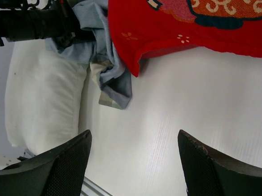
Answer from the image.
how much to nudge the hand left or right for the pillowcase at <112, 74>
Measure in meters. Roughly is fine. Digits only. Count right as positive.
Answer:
-0.05
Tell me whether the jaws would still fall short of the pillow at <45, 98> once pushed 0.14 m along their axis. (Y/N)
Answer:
Y.
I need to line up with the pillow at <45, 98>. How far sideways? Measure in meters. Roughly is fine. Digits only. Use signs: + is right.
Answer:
-0.25
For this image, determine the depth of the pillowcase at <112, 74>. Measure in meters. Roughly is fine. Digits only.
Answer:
0.41
